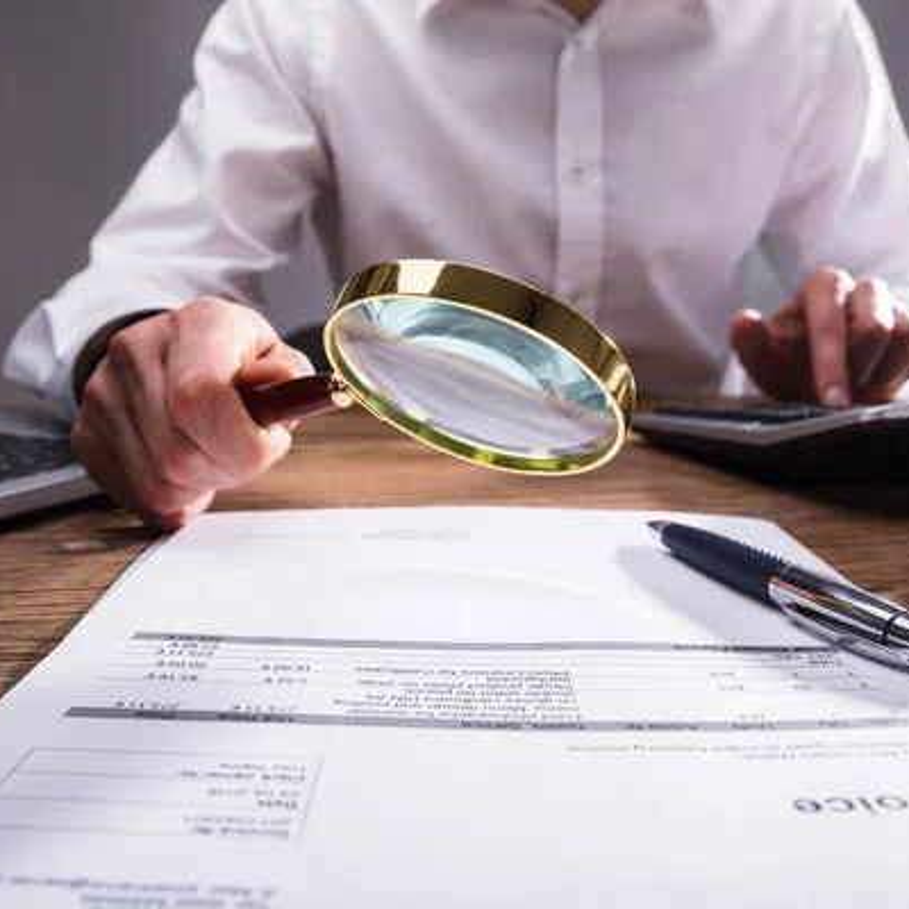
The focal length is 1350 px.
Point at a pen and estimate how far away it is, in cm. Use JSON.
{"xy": [814, 598], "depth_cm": 42.5}
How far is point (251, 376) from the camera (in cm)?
52.7
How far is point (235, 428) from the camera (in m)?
0.518
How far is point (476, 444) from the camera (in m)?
0.482
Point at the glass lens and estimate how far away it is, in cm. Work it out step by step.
Location: (473, 382)
Opposite edges: (332, 328), (616, 439)
Size in pixels = √((616 - 332)² + (439 - 328)²) = 305 px
True size ≈ 10.4 cm
Depth = focal length · true size / size in pixels = 1350 · 10.4 / 305 = 46.0 cm
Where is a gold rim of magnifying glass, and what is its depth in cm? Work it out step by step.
Location: (507, 312)
Opposite edges: (342, 294), (632, 410)
Size in pixels = √((632 - 342)² + (410 - 294)²) = 312 px
True size ≈ 9.4 cm
Depth = focal length · true size / size in pixels = 1350 · 9.4 / 312 = 40.7 cm
